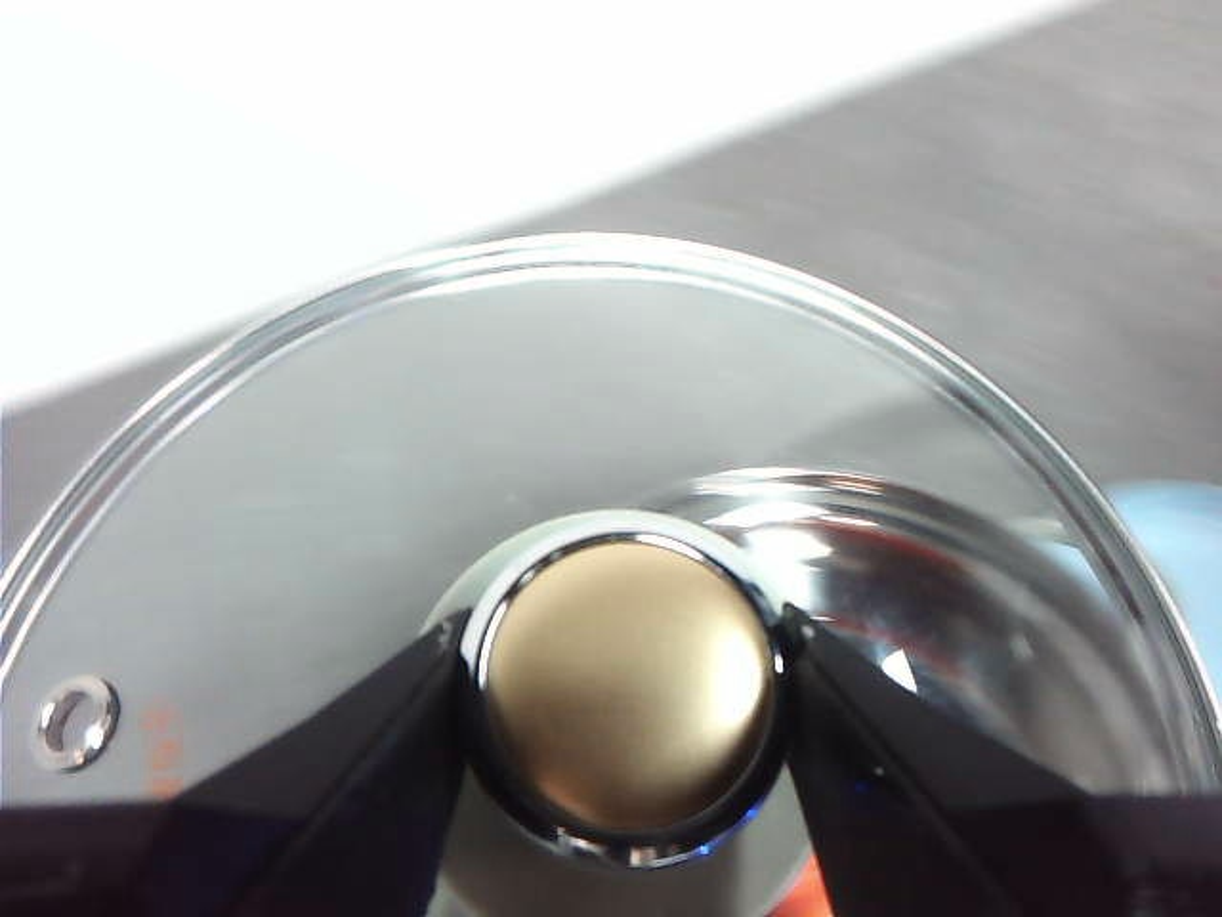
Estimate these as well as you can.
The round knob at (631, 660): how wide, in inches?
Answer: Roughly 1.4 in.
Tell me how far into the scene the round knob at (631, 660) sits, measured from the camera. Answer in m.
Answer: Roughly 0.107 m.
